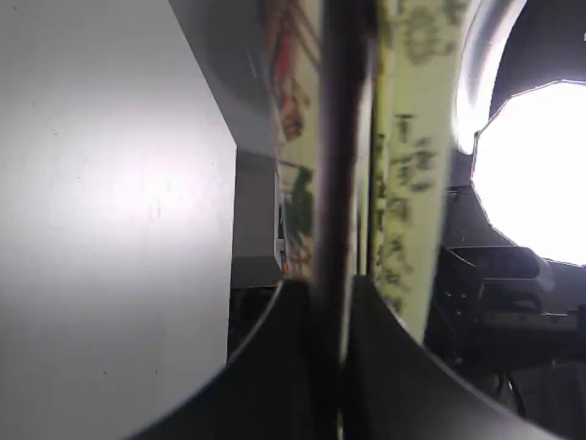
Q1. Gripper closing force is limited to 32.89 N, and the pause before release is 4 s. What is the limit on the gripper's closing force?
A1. 32.89 N

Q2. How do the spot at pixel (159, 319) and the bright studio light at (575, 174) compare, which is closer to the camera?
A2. spot at pixel (159, 319)

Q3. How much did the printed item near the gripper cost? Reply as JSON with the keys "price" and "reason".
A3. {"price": null, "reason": "The photo can't show what the item cost."}

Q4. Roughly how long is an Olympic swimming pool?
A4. 50 metres

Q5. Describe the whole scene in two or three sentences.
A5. A blurry, pale, flat item with coloured print and dark lettering is close to the camera, with a dark gripper part in front of it. A smooth grey-white surface fills the left side. On the right, a very bright white light glows against a dark background.

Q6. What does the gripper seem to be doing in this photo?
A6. Holding a flat printed item

